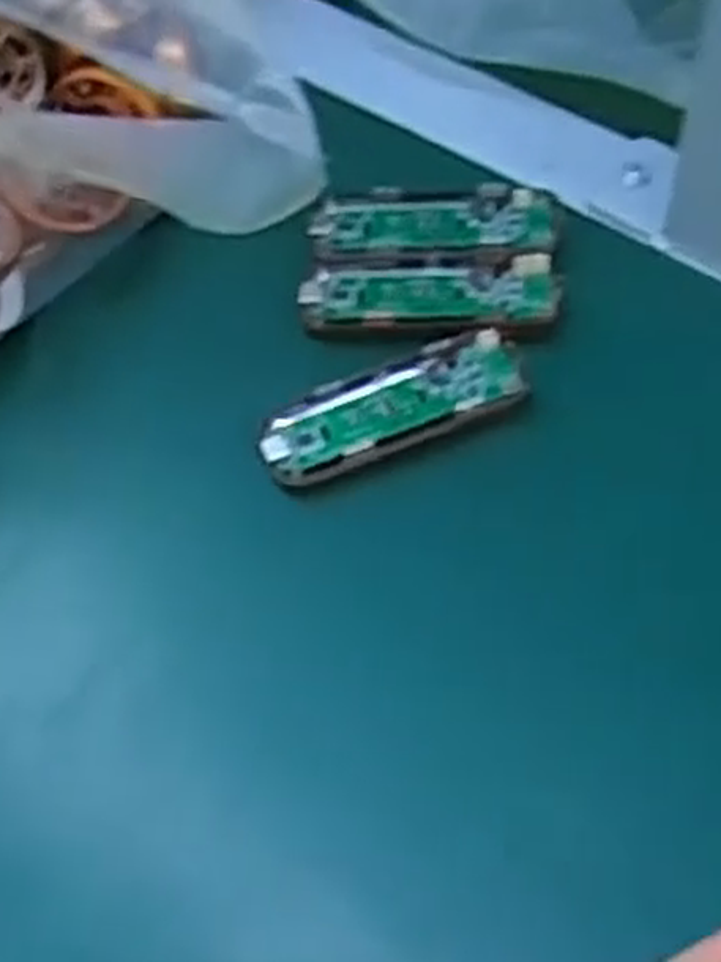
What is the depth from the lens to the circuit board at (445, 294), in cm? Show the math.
Opposite edges: (299, 309), (564, 291)
True size across the line of sight ≈ 8.6 cm
Apparent size = √((564 − 299)² + (309 − 291)²) = 266 px
Focal length ≈ 1230 px
Distance = focal length × true size / apparent size = 1230 × 8.6 / 266 = 39.8 cm
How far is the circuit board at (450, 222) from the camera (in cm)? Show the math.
Opposite edges: (307, 227), (562, 218)
True size across the line of sight ≈ 8.7 cm
Apparent size = √((562 − 307)² + (227 − 218)²) = 255 px
Distance = focal length × true size / apparent size = 1230 × 8.7 / 255 = 42.0 cm
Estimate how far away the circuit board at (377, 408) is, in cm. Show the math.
Opposite edges: (261, 459), (520, 357)
True size across the line of sight ≈ 8.4 cm
Apparent size = √((520 − 261)² + (459 − 357)²) = 278 px
Distance = focal length × true size / apparent size = 1230 × 8.4 / 278 = 37.2 cm
